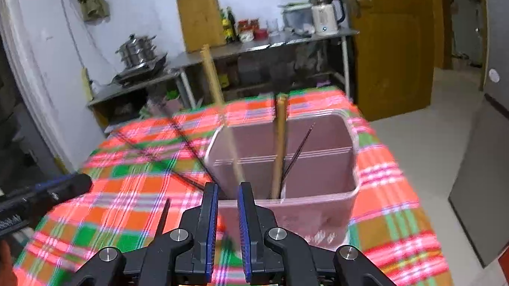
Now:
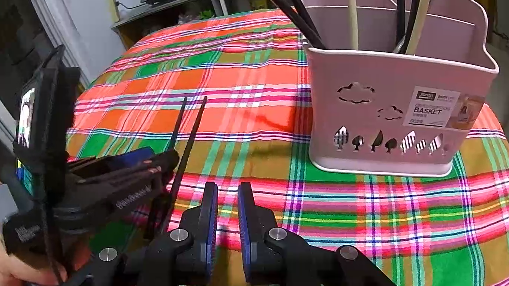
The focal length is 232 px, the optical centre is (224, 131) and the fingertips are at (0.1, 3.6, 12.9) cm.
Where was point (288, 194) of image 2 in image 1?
[215, 284]
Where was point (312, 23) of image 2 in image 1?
[215, 175]
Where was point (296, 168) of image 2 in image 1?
[223, 258]
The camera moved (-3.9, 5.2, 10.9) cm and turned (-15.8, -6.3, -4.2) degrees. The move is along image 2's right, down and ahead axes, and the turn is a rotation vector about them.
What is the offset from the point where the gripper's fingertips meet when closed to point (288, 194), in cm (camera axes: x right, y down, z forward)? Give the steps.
Same point in image 1: (215, 284)
Lens distortion: too large to triangulate
Depth by eye ≈ 17.6 cm
Right of the camera ≈ 5.1 cm
Down from the camera ≈ 5.1 cm
Offset = (right, down, depth) - fingertips = (5.1, 5.1, 17.6) - (0.1, 3.6, 12.9) = (5.0, 1.5, 4.7) cm
Between the fingers? no
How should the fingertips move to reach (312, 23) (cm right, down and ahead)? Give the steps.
Same point in image 1: (215, 175)
Lens distortion: too large to triangulate
Depth by eye ≈ 12.7 cm
Right of the camera ≈ 5.5 cm
Down from the camera ≈ -6.8 cm
Offset = (right, down, depth) - fingertips = (5.5, -6.8, 12.7) - (0.1, 3.6, 12.9) = (5.4, -10.4, -0.2) cm
Between the fingers? no
